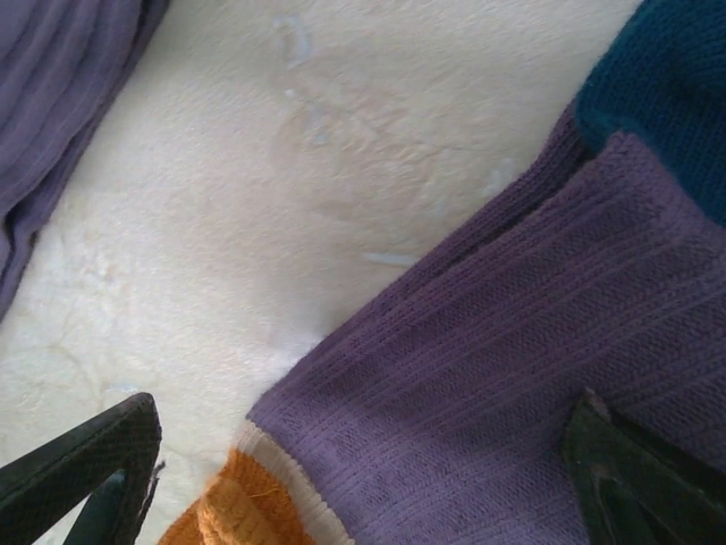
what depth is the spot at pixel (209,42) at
5 in
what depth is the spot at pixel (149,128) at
6 in
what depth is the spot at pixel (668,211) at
3 in
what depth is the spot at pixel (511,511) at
4 in
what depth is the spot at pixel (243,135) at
5 in
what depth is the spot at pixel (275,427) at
5 in
